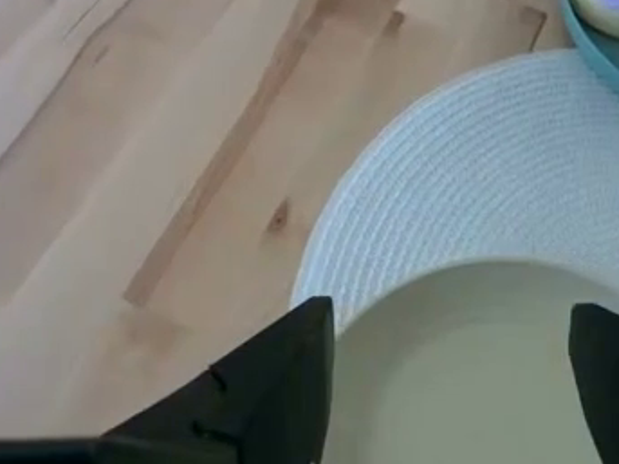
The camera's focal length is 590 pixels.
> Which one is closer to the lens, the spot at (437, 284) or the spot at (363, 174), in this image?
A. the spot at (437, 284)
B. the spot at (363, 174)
A.
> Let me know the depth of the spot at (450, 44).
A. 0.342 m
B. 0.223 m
A.
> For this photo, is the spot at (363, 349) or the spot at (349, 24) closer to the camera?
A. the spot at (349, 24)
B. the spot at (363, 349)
B.
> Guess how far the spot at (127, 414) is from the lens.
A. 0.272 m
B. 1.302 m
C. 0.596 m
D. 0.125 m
A.
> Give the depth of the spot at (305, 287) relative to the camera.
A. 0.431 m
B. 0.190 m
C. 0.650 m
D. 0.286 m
D.
